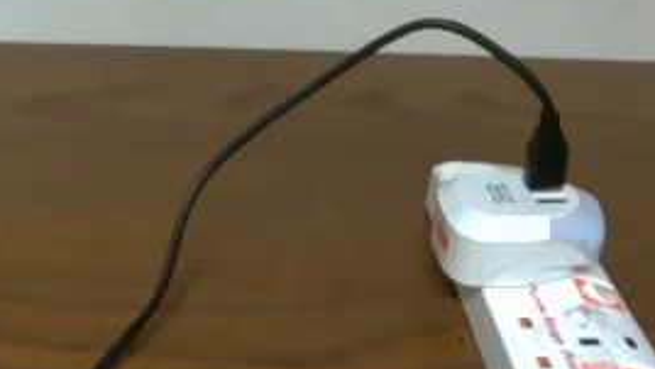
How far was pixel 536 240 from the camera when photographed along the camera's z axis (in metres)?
0.338

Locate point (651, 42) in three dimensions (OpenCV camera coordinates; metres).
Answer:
(0.250, -0.111, 0.646)

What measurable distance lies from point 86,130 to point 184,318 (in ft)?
0.614

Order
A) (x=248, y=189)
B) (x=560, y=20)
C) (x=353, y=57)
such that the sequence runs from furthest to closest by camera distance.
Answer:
(x=560, y=20)
(x=353, y=57)
(x=248, y=189)

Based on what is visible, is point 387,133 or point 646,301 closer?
point 646,301

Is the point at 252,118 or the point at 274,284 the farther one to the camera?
the point at 252,118

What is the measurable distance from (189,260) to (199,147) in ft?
0.361

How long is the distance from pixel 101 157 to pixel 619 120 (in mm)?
342

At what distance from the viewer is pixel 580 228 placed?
0.343 m

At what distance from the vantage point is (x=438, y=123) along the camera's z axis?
0.531 m

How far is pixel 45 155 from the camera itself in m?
0.461

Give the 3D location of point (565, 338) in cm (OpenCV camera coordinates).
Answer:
(9.1, 6.0, 32.1)

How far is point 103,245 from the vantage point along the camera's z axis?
391mm

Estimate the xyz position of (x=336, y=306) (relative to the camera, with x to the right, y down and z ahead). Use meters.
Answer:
(0.003, 0.056, 0.367)

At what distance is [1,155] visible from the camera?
45.7 cm

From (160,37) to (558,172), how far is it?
0.358 metres

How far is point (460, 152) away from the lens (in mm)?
500

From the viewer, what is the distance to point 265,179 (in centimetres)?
45.5

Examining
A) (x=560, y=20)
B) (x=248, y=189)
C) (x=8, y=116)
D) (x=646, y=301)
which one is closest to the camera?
(x=646, y=301)

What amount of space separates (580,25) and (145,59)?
1.101 ft

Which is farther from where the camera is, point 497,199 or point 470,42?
point 470,42

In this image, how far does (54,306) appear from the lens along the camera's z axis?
1.147 feet

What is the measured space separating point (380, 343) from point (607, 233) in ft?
0.519
